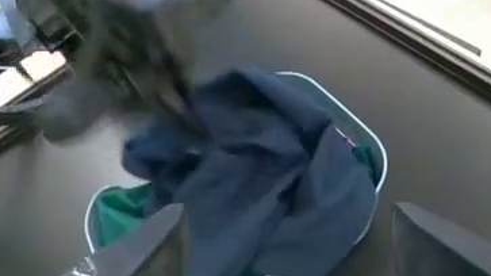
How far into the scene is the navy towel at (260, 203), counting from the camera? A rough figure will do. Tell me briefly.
388 mm from the camera.
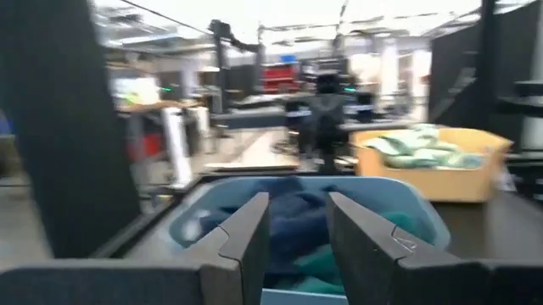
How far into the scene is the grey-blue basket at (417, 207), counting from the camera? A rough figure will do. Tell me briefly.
309 mm from the camera.
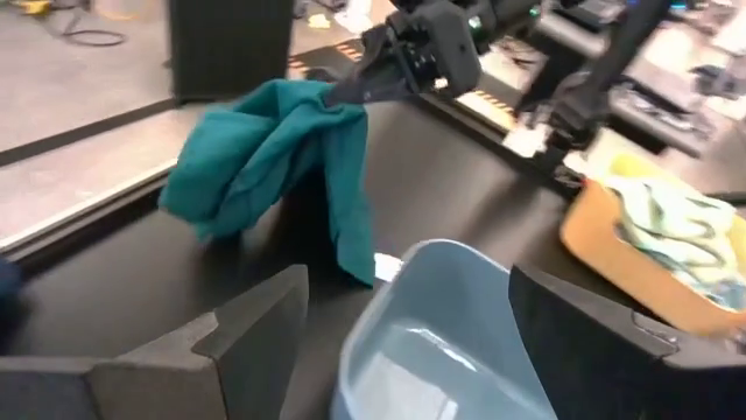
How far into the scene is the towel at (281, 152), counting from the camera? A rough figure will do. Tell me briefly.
333 mm from the camera.
